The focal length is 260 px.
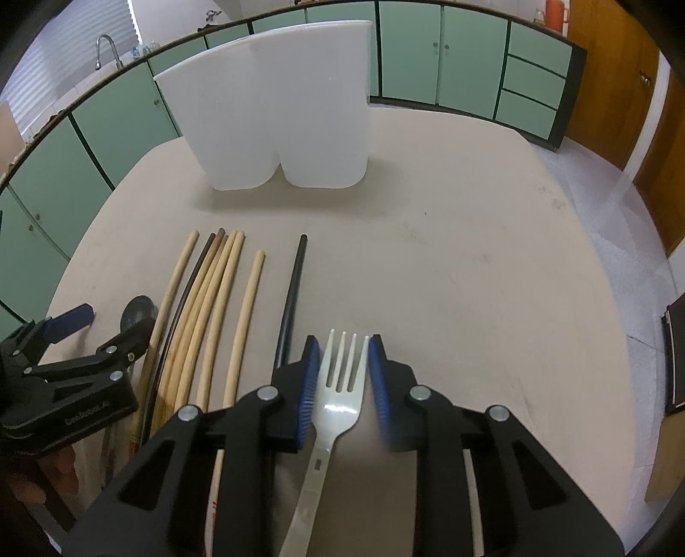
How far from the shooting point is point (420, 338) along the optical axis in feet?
0.412

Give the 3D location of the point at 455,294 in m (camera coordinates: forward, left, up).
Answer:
(0.136, -0.062, -0.008)

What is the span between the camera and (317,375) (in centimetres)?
11.3

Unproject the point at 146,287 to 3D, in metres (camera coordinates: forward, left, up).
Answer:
(0.158, 0.149, -0.006)

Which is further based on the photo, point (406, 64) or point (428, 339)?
point (406, 64)

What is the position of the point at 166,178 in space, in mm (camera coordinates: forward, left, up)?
(241, 210, 121)

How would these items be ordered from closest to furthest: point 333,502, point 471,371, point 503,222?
point 333,502 → point 471,371 → point 503,222

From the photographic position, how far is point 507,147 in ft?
0.715

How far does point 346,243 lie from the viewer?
161mm

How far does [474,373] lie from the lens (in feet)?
0.369

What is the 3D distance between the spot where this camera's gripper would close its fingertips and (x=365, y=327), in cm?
1.6

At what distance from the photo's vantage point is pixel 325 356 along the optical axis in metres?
0.121

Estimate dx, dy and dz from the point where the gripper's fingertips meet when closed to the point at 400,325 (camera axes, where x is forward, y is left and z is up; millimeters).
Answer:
(1, -27, 14)

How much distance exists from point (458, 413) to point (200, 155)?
0.237 m

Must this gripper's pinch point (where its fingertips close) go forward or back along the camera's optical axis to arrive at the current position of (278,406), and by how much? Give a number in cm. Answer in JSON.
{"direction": "back", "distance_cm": 5.6}

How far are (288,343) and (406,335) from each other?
60 millimetres

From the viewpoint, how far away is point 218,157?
176 mm

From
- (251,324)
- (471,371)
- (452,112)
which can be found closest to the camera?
(471,371)

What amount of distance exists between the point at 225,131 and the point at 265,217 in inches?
2.88

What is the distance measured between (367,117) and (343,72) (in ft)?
0.136

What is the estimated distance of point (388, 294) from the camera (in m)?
0.140

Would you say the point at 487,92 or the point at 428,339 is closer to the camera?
the point at 428,339

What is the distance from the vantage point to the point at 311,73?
0.111m

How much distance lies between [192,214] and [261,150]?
0.081 metres

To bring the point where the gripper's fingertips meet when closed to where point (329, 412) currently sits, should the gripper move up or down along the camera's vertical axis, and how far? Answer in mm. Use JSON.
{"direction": "down", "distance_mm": 22}

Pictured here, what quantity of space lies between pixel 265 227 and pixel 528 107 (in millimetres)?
1681

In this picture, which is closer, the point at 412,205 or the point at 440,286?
the point at 440,286
